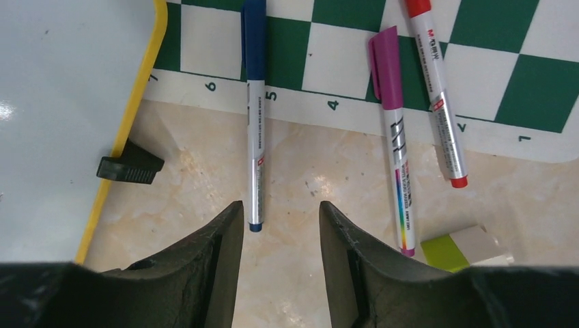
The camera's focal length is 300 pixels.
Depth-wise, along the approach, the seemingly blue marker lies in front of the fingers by 73 millimeters.
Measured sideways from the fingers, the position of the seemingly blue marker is 14 millimeters left.
